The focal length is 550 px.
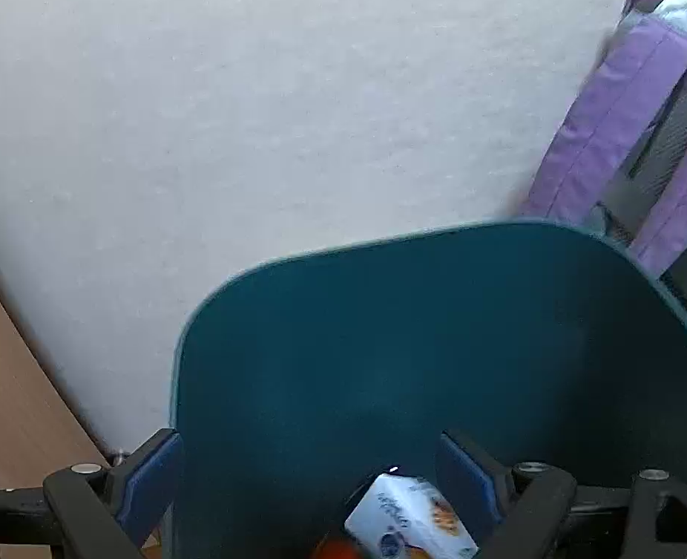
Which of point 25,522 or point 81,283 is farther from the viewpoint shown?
point 81,283

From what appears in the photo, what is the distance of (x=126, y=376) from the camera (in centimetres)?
68.4

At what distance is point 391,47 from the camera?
466 millimetres

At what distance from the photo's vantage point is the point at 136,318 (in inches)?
24.57

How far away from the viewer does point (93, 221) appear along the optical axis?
537 mm

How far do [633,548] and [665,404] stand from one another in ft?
0.636

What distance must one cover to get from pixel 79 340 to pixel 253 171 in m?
0.315

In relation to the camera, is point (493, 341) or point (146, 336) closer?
point (493, 341)

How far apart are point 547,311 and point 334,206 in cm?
30.3

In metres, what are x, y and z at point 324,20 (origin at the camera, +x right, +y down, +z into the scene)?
(-0.014, -0.223, 0.445)

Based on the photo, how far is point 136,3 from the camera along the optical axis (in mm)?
411

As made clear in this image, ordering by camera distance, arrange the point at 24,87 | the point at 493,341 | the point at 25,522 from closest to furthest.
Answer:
the point at 25,522, the point at 493,341, the point at 24,87

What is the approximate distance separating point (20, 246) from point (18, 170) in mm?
95

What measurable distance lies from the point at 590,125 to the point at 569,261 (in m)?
0.177

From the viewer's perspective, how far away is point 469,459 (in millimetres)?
116

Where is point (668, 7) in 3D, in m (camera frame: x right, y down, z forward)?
(0.245, -0.204, 0.329)

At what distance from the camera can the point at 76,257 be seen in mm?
560

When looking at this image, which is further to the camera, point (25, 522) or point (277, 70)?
point (277, 70)

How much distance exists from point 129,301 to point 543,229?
0.482 meters

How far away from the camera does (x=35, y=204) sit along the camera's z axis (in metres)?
0.513

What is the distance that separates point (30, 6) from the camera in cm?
39.2

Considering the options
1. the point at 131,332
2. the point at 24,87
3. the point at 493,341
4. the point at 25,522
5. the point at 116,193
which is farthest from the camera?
the point at 131,332

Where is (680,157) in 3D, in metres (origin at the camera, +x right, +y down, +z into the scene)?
(0.253, -0.093, 0.356)
